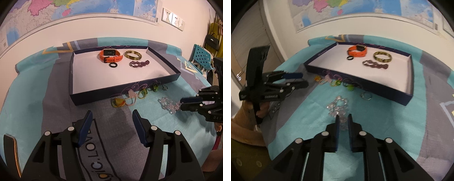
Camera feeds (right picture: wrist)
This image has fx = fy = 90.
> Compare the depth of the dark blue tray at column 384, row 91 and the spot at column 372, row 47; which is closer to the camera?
the dark blue tray at column 384, row 91
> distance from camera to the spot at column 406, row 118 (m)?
0.115 metres
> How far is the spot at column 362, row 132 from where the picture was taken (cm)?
7.6 centimetres
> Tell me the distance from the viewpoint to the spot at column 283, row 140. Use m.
0.127 metres
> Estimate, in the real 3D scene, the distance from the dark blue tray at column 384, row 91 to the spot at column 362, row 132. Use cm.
9.3 centimetres
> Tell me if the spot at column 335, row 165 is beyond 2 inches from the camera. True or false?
true
